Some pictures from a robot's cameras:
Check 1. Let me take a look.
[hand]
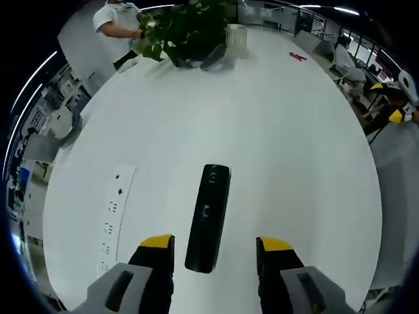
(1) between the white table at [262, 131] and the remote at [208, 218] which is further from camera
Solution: white table
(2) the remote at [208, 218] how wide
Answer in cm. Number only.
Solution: 4.1
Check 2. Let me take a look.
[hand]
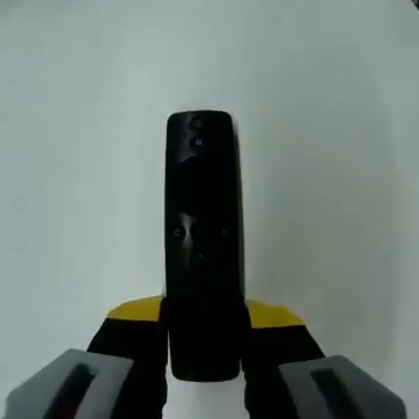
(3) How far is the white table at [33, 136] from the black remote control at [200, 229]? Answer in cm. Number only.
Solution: 15.2
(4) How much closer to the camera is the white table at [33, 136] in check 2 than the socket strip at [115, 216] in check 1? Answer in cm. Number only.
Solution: 3.5
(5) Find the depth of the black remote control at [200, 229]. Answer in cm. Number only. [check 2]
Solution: 11.5
